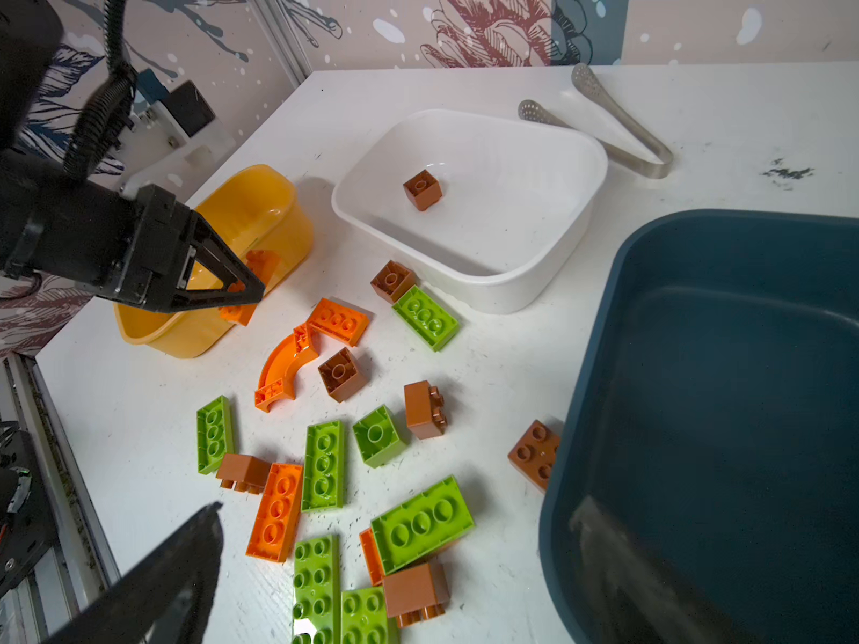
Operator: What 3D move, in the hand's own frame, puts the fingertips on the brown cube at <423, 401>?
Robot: 0.018 meters right, then 0.086 meters down, then 0.151 meters forward.
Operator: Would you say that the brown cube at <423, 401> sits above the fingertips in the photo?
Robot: Yes.
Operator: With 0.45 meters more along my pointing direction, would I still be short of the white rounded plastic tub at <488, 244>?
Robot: No.
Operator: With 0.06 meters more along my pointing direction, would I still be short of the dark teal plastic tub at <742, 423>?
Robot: Yes.
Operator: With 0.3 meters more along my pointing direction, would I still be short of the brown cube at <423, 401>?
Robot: No.
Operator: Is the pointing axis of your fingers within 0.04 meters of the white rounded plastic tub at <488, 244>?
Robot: No.
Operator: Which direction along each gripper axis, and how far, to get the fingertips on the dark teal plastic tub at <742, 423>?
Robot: 0.207 meters right, then 0.065 meters down, then 0.103 meters forward.
